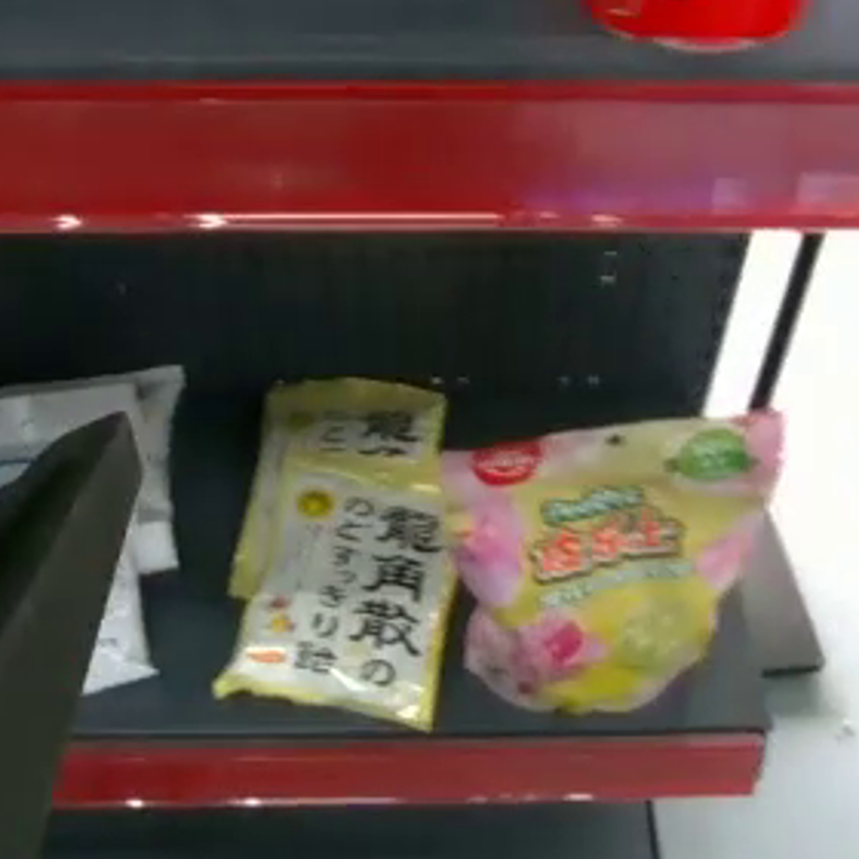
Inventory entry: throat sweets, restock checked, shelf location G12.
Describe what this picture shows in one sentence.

A dark shelf with red edging holds white packets, yellow-and-white packets with Japanese writing and a pink-and-yellow pouch, with a dark gripper finger reaching in at the left.

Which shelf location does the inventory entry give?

The shelf location given is G12.

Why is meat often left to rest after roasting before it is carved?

Resting helps the meat hold on to its juices when it is cut.

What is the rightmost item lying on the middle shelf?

It is a shiny pink-and-yellow pouch with colourful printing on it.

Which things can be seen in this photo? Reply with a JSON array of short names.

["yellow-and-white packets", "pink-and-yellow pouch", "white packets", "dark shelf with red edges", "red object on upper shelf", "dark gripper finger"]

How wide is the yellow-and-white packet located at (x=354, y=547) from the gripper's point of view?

11.7 cm

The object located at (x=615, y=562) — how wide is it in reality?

15.7 cm

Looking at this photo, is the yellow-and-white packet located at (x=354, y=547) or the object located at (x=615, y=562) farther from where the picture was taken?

the yellow-and-white packet

